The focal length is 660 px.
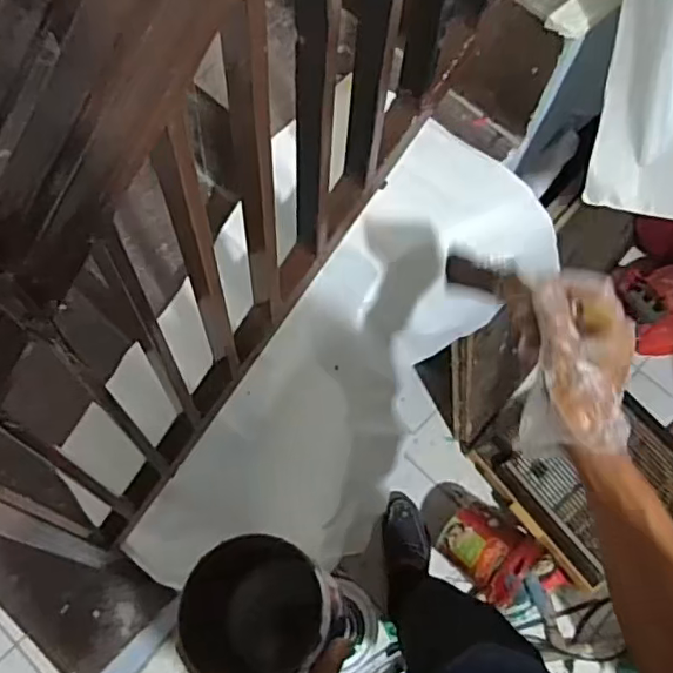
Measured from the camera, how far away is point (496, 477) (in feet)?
4.917

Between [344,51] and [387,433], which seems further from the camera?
[387,433]

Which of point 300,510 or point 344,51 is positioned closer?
point 344,51

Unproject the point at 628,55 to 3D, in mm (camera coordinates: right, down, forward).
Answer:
(322, -305, 763)

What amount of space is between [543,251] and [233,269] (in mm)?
444

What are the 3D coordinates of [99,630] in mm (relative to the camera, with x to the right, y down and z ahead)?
(-446, 553, 1183)

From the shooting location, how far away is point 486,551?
4.358 feet

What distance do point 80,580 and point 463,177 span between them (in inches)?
38.68

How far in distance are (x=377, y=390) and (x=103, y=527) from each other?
476 millimetres

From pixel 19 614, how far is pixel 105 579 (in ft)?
0.559

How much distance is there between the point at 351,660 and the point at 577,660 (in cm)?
53.6

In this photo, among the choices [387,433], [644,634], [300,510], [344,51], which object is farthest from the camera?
[387,433]

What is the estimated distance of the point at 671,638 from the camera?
0.474 m

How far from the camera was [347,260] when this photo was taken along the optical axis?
88.6cm

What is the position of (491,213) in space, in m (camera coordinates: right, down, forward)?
(0.211, -0.164, 0.920)

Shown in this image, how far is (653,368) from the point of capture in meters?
1.721

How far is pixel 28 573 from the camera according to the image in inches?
46.46

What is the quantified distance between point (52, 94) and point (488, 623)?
74.8 centimetres

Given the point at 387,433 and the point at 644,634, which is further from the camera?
the point at 387,433

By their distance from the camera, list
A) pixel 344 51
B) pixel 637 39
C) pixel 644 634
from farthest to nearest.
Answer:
pixel 637 39 > pixel 344 51 > pixel 644 634

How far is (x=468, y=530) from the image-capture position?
4.455 feet

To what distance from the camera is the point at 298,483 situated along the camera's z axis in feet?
3.318

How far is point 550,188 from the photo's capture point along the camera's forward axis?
4.284 ft
